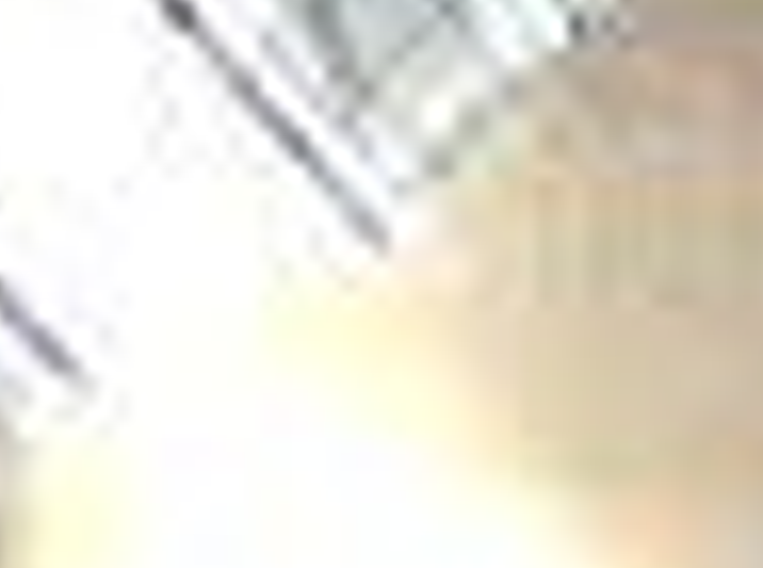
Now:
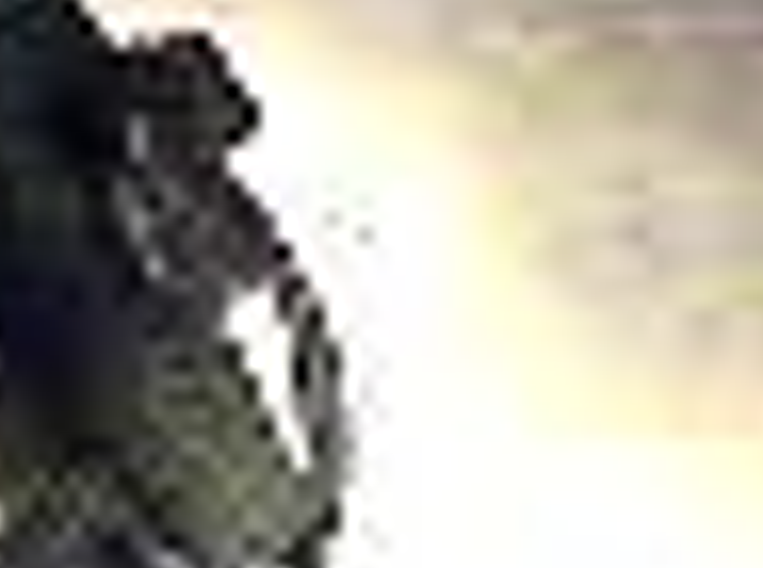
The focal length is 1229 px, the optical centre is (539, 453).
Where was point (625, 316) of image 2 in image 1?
out of view
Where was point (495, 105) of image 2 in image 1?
out of view
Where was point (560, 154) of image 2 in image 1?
out of view
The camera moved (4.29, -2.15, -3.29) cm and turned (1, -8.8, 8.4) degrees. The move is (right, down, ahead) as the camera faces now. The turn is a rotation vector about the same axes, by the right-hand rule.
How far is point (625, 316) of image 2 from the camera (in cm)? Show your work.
Match in image 1: out of view, so can't triangulate
Estimated depth ≈ 20.9 cm
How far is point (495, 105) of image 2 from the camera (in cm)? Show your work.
Match in image 1: out of view, so can't triangulate
Estimated depth ≈ 19.2 cm
